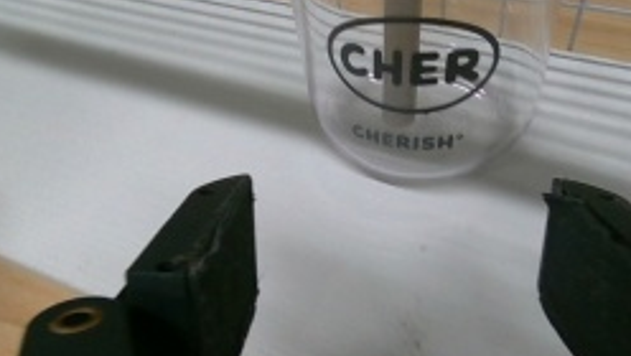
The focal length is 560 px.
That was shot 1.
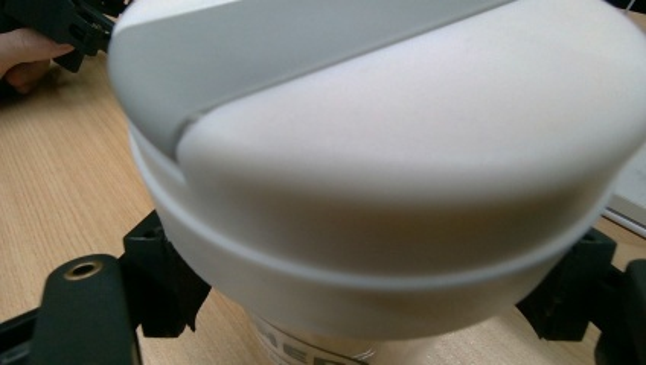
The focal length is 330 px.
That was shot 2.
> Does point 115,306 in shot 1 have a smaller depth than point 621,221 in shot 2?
yes
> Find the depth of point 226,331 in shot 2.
137 mm
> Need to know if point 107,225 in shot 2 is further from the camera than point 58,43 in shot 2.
no
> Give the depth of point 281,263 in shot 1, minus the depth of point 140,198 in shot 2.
-32 mm
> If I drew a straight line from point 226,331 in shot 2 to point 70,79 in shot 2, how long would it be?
271 mm
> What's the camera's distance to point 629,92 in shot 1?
183 mm
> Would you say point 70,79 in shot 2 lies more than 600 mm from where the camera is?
no
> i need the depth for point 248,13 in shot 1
247 mm
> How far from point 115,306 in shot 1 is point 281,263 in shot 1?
86 mm
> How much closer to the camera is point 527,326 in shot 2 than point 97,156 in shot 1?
62 mm
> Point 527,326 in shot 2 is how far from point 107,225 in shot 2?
207 mm
